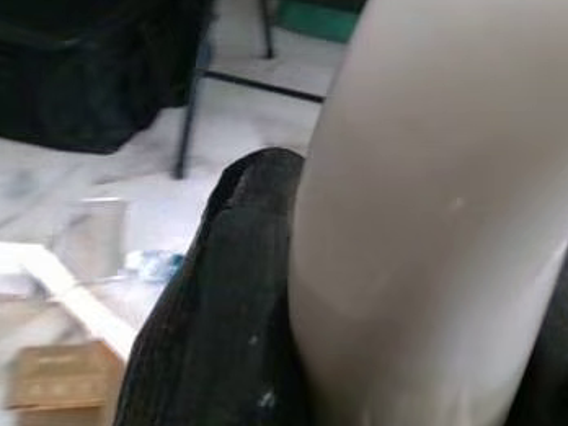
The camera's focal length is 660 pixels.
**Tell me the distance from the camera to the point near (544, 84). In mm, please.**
Its depth is about 65 millimetres.

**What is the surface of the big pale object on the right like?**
It looks smooth and slightly shiny, with no pattern.

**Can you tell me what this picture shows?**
A large, smooth, off-white object and a dark gripper finger are close to the camera, with a blurry pale floor, thin dark legs and a brown box behind them.

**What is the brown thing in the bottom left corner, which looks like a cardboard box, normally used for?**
Holding or packing things

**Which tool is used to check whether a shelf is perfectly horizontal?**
A spirit level

